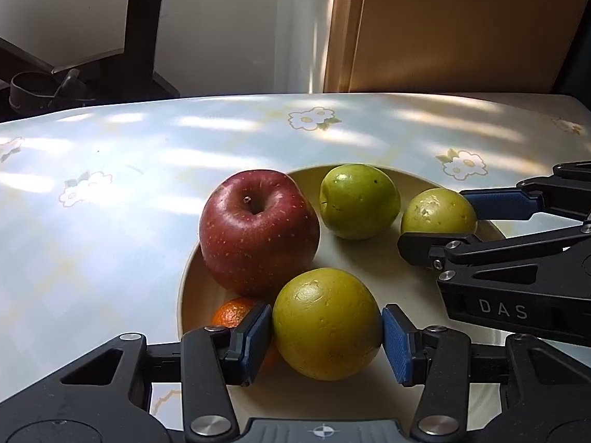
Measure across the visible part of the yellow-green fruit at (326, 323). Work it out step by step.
Actual size ~ 4.4 cm
Opposite edges: (319, 268), (335, 380)
Size in the image = sqrt((335 - 319)**2 + (380 - 268)**2) = 113 px
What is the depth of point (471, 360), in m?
0.093
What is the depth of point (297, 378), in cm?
18.3
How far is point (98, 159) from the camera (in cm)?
27.9
